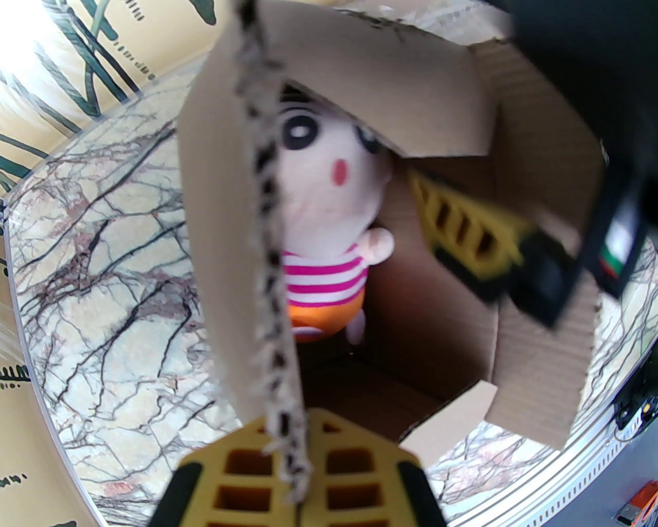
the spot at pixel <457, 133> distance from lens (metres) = 0.117
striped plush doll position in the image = <329, 205>
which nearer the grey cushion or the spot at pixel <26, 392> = not in frame
